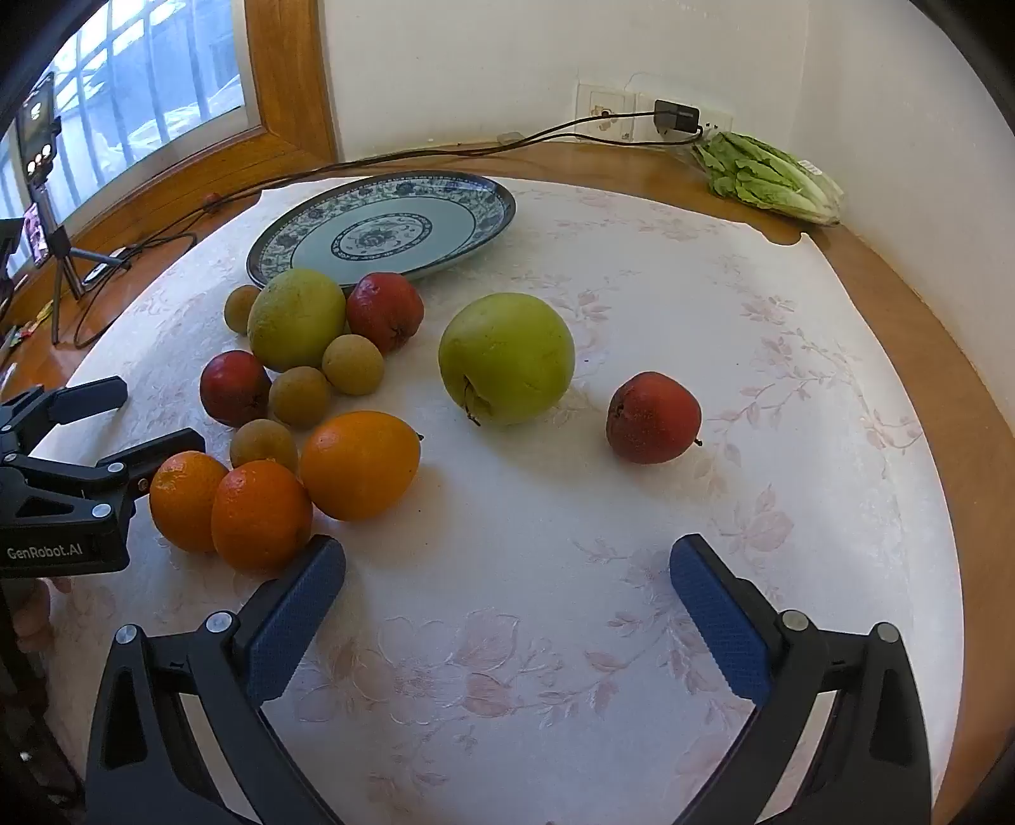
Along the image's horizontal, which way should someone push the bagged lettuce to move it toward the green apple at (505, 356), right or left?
Left.

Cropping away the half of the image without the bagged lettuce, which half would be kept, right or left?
Right.

